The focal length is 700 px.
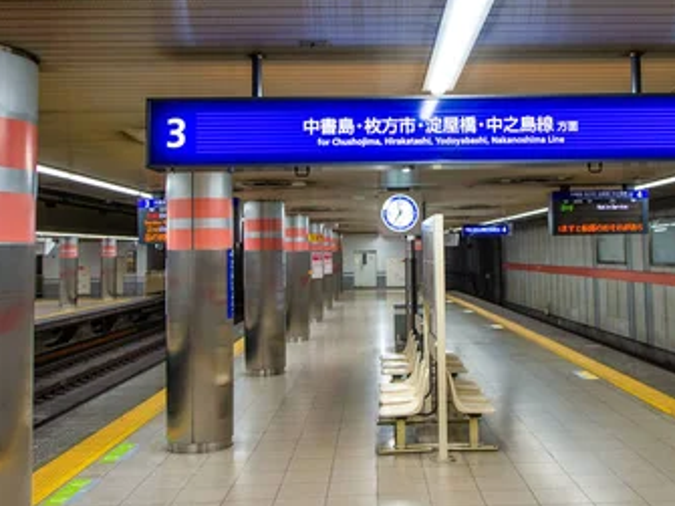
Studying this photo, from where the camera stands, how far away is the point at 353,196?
13519 mm

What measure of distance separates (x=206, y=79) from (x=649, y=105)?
2.93 meters

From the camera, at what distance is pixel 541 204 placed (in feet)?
55.2

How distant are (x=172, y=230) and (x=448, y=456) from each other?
3.52 meters

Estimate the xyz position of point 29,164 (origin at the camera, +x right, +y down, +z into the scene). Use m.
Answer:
(-1.63, -0.48, 3.90)

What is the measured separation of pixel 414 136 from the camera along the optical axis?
12.0 feet

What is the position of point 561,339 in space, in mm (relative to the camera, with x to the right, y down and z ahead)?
(5312, 2048, 16481)

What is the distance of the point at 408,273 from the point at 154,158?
983 centimetres

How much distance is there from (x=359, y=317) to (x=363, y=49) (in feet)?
58.4

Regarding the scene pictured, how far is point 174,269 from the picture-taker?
7352 mm

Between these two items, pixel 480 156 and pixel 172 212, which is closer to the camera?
pixel 480 156

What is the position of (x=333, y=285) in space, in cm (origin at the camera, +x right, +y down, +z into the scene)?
(-11, 123, 2809)

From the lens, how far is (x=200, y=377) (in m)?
7.34

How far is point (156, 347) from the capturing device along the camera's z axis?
2083cm

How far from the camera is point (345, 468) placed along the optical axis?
651cm

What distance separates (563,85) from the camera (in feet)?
16.6

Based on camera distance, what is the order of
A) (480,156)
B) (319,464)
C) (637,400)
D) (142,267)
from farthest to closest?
(142,267)
(637,400)
(319,464)
(480,156)

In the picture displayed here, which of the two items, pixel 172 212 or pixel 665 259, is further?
pixel 665 259

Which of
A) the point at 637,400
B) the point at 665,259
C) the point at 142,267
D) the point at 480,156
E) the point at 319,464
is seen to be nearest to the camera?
the point at 480,156

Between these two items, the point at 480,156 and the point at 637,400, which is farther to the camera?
the point at 637,400

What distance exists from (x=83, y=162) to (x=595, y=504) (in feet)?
22.8

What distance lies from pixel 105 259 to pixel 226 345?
27.1m

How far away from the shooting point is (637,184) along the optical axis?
39.7ft
